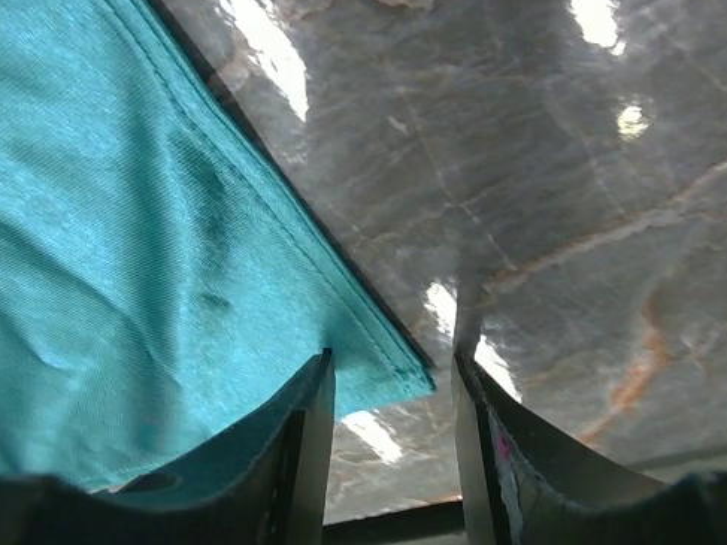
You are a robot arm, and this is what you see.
<question>If you stretched a string from the surface at (x=360, y=399) straight to the surface at (x=427, y=371), how long would it be? A rough figure will do. Write numbers in words.</question>
<answer>Twenty-two millimetres.</answer>
<question>Report the depth value at the surface at (x=155, y=245). A rough figure will do. Write numbers in words.</question>
<answer>One hundred thirty-two millimetres.</answer>
<question>How far does the camera sit from the surface at (x=602, y=45)? A rough figure will do. Write numbers in words.</question>
<answer>Ninety-five millimetres.</answer>
<question>Ranking the surface at (x=454, y=329) and the surface at (x=353, y=182) by distance from the camera, which comes out farther?</question>
<answer>The surface at (x=454, y=329).</answer>
<question>Looking at this photo, what's the depth of the surface at (x=360, y=399)? A rough figure will do. Write numbers in words.</question>
<answer>One hundred sixty-two millimetres.</answer>
